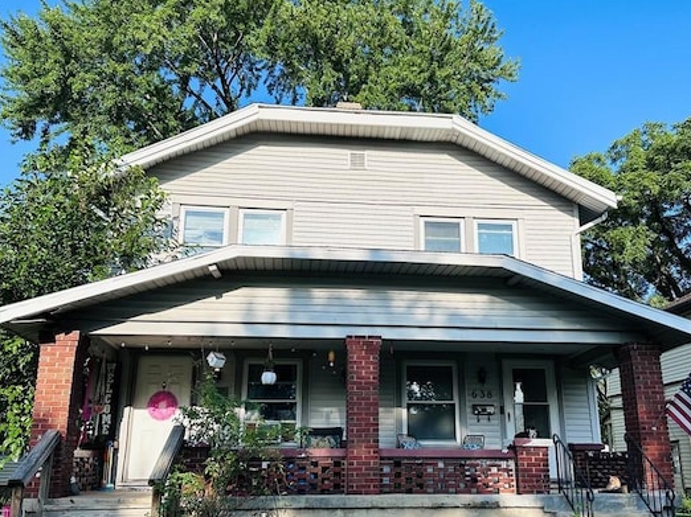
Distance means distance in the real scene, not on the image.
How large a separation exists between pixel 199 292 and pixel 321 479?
9.90ft

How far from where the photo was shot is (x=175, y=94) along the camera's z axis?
22834mm

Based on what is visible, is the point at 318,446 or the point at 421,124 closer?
the point at 318,446

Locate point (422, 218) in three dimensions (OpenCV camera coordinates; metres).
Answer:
(1.43, -0.73, 12.17)

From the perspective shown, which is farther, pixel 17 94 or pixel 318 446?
pixel 17 94

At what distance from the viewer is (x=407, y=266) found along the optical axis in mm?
9303

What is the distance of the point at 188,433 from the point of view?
34.1 ft

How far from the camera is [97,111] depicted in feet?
69.6

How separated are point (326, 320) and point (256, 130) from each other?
4748 millimetres

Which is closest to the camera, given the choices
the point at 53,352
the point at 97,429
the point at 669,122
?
the point at 53,352

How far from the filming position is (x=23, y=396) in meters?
10.3

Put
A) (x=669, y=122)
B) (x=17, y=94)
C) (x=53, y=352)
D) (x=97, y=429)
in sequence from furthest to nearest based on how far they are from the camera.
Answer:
(x=669, y=122) → (x=17, y=94) → (x=97, y=429) → (x=53, y=352)

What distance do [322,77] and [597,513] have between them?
58.1ft

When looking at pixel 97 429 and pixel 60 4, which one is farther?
pixel 60 4

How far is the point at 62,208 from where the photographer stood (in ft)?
37.4

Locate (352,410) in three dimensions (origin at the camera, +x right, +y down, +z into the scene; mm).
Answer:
(98, 2026, 8727)

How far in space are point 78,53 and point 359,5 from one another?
9693mm

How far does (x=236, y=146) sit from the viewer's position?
12.3 m

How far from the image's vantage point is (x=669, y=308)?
2048 centimetres

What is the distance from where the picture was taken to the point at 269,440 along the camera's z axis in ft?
26.6

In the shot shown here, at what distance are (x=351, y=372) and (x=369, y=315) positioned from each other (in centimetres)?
86

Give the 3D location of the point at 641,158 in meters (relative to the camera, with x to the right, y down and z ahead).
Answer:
(12.07, -4.10, 26.90)

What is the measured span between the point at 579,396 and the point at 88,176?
9.43 m
